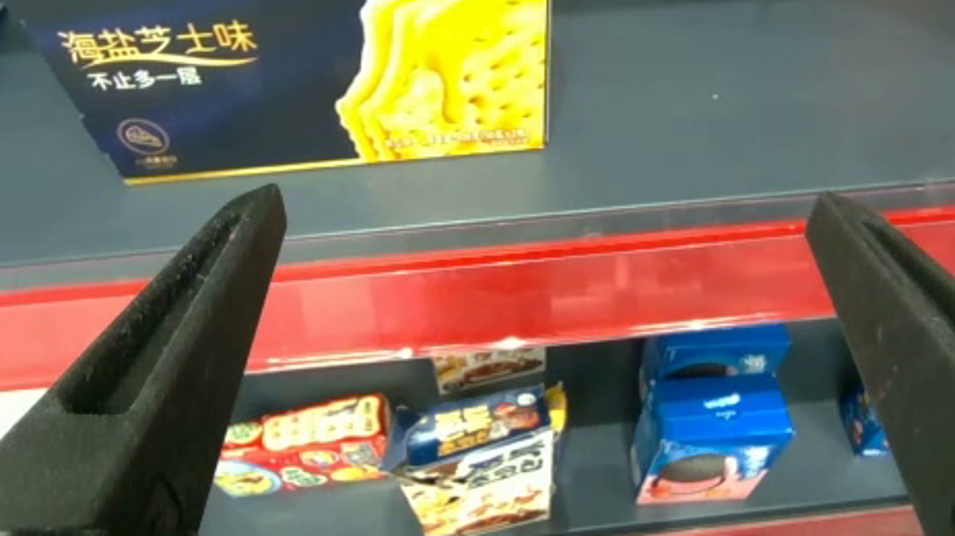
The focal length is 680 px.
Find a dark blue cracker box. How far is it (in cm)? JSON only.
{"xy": [714, 429], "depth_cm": 47.6}
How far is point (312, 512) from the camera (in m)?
0.557
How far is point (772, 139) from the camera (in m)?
0.255
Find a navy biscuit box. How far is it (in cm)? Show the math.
Pixel: (283, 17)
Endpoints: (27, 26), (545, 26)
Size in pixels = 545 - 27 = 518 px
Physical size ≈ 15.6 cm
Depth = focal length × physical size / size in pixels = 680 × 15.6 / 518 = 20.5 cm
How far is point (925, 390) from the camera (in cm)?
8.9
